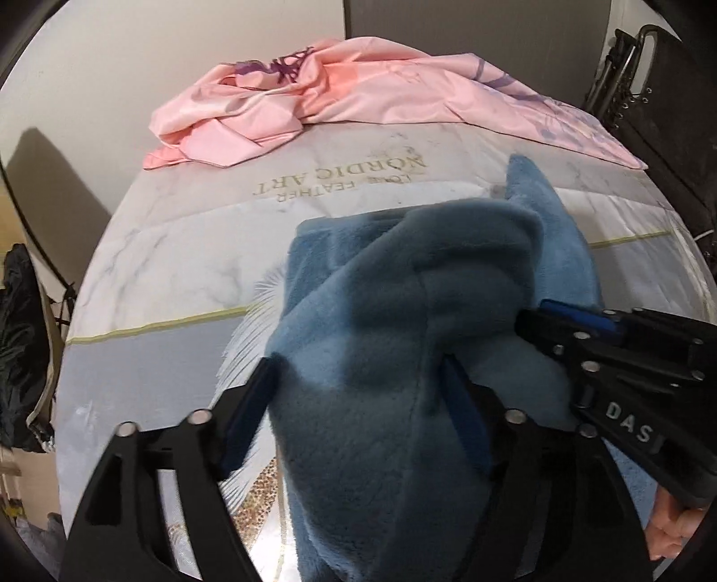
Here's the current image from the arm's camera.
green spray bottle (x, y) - Can't see any green spray bottle.
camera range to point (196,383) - 16 cm.
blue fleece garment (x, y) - (403,314)
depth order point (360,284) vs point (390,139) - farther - Point (390,139).
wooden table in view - No.
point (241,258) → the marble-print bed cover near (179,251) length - 8 cm.
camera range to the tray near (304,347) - Not in frame.
